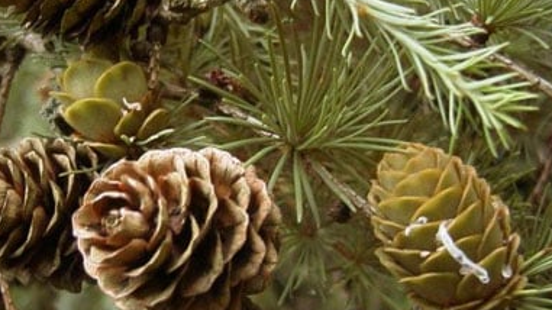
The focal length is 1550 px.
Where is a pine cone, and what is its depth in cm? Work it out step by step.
Position in the image: (180, 235)
Endpoints: (74, 223), (277, 246)
Size in pixels = √((277 − 74)² + (246 − 223)²) = 204 px
Physical size ≈ 3.1 cm
Distance from the camera = focal length × physical size / size in pixels = 1550 × 3.1 / 204 = 23.6 cm
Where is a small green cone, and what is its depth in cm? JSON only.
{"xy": [445, 235], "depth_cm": 23.3}
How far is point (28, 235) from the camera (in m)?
0.25
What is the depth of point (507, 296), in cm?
23.6
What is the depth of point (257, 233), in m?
0.24
